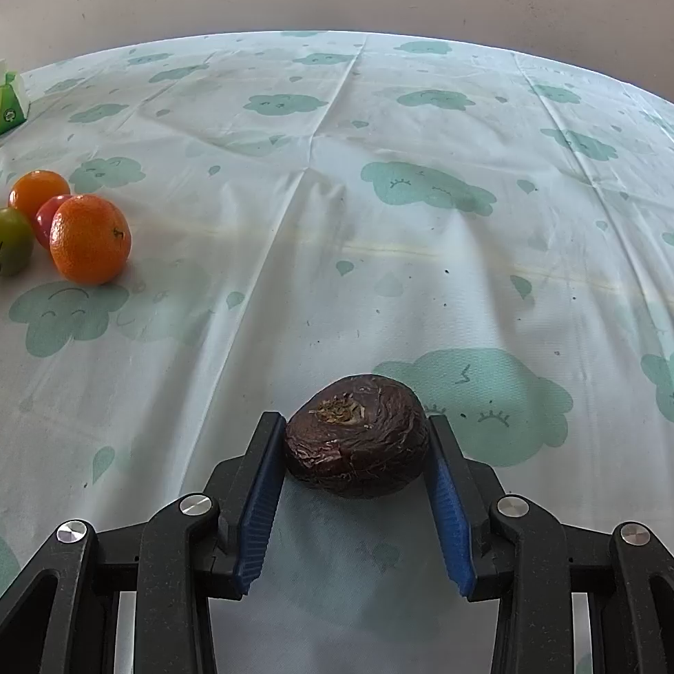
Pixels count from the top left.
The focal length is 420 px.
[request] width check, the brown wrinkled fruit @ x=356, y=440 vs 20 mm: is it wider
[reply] yes
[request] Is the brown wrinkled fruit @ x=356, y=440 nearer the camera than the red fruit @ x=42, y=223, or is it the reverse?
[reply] the brown wrinkled fruit
